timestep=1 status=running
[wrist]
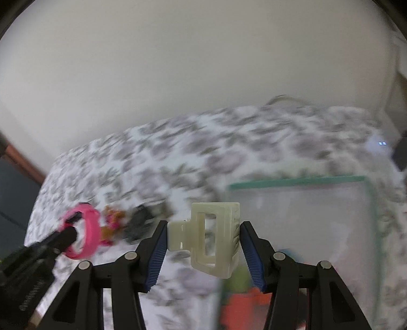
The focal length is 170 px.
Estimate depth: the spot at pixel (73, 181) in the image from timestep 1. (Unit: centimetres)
41.2 centimetres
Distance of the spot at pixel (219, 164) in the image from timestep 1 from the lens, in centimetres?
28.7 centimetres
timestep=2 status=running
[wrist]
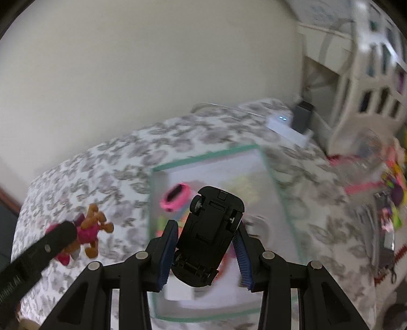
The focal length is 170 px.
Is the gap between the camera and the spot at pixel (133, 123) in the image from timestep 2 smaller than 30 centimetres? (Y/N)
N
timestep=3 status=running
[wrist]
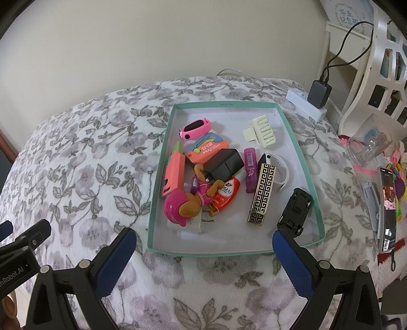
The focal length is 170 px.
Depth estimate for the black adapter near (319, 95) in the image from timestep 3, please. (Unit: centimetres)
30.2 centimetres
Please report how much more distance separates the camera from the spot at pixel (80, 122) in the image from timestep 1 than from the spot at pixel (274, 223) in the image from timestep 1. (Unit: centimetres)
29.3 centimetres
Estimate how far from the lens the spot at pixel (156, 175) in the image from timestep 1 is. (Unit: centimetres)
31.4 centimetres
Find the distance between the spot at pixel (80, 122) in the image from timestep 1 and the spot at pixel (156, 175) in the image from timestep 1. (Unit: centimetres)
46.1 centimetres
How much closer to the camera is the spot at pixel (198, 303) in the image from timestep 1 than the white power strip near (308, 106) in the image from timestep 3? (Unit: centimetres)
18.1 centimetres
